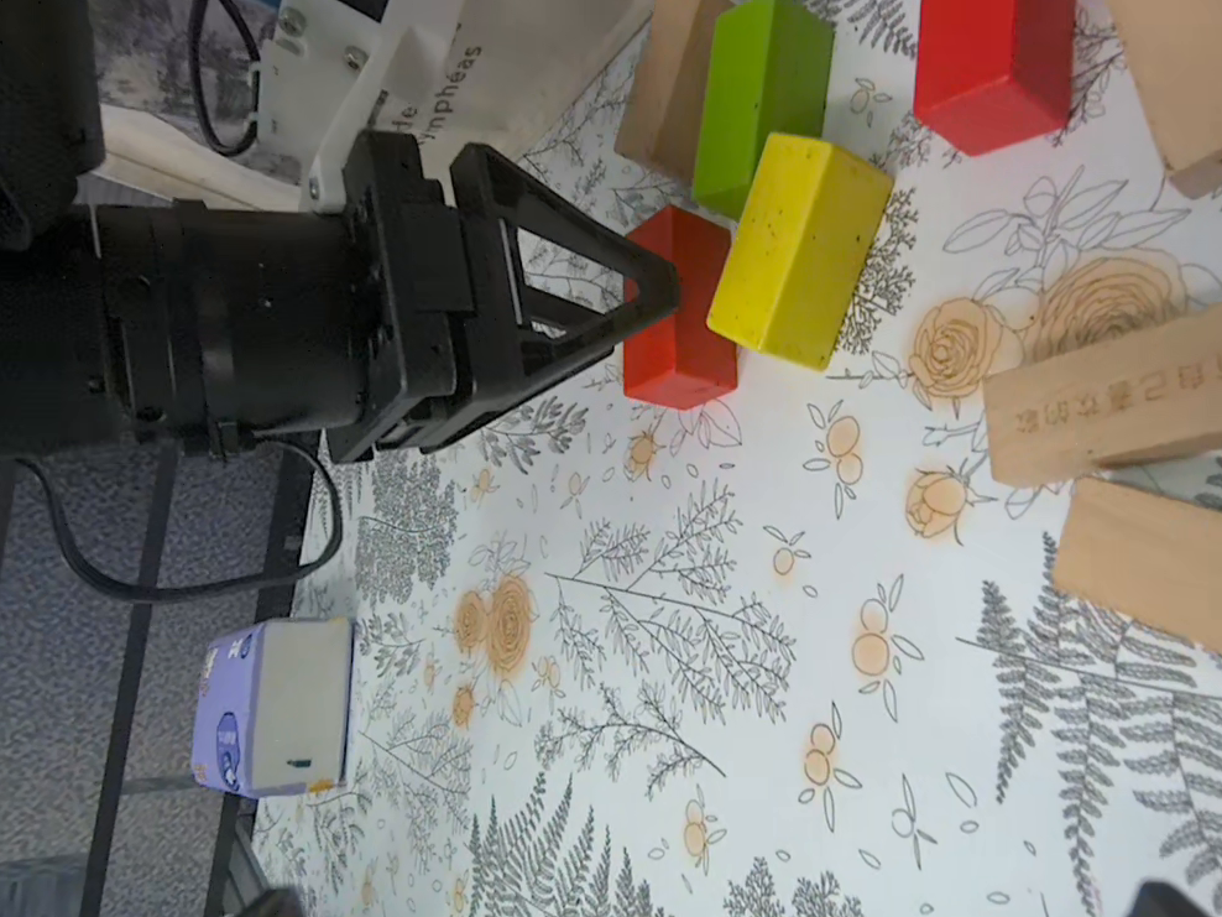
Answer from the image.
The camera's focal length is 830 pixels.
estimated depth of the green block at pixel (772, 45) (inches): 10.4
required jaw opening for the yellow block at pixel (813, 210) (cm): 3.9
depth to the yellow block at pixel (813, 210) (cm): 24.0
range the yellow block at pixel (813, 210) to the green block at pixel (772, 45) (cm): 6.1
